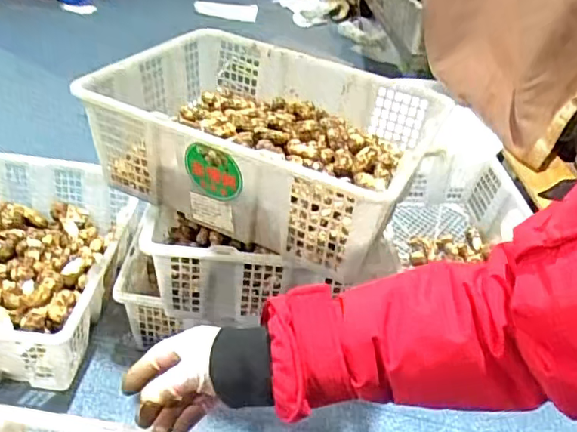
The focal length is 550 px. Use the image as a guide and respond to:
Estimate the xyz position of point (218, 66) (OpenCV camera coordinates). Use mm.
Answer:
(-128, -275, 1007)

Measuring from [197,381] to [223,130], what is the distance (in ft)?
1.468

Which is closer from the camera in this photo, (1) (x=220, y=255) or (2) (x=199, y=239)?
(1) (x=220, y=255)

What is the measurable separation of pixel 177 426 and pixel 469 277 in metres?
0.286

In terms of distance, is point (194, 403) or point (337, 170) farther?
point (337, 170)

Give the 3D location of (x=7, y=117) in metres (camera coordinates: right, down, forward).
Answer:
(-0.838, -0.294, 1.636)

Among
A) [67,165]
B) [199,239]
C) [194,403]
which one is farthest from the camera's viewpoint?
[67,165]

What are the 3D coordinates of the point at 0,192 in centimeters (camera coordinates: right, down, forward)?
(-61.5, -4.9, 117.3)

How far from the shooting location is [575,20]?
1268 mm

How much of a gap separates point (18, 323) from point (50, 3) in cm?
181.5

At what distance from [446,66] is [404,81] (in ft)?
0.425

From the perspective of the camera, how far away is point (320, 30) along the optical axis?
231.1 centimetres

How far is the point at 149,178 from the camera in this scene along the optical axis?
786 mm

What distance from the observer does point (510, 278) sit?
404mm

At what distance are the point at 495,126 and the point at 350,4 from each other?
1.153 m

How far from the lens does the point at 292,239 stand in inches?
28.20

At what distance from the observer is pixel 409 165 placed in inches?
26.72

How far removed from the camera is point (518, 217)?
1223 millimetres

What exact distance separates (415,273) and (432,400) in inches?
4.11

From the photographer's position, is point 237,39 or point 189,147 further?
point 237,39

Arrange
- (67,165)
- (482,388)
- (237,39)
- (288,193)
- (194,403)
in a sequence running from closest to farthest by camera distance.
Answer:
(482,388)
(194,403)
(288,193)
(237,39)
(67,165)

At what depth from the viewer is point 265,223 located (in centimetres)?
73.7

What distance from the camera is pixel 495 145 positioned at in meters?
1.430
